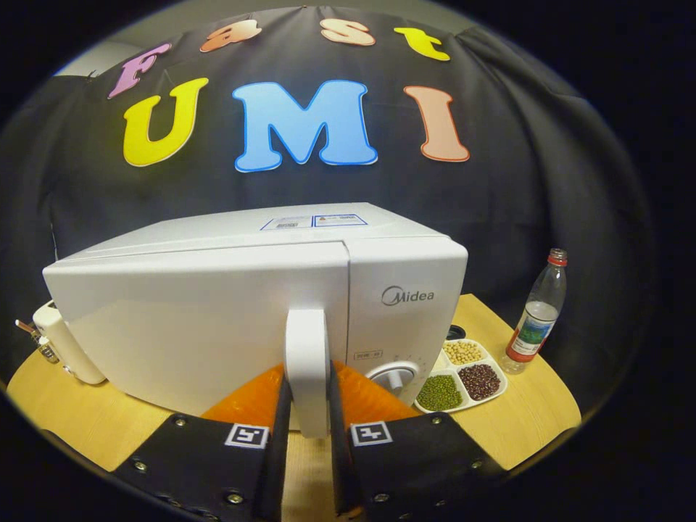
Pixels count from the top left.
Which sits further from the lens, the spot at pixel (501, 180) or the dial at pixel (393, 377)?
the spot at pixel (501, 180)

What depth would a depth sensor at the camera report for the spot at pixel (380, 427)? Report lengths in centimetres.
6.4cm

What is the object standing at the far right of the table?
It is a clear plastic bottle with a red cap.

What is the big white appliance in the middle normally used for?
It is a microwave, normally used for heating or cooking food.

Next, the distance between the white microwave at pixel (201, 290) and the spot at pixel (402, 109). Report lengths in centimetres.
66.0cm

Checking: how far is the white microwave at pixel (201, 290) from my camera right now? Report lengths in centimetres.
11.2cm

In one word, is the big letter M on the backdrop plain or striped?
Plain

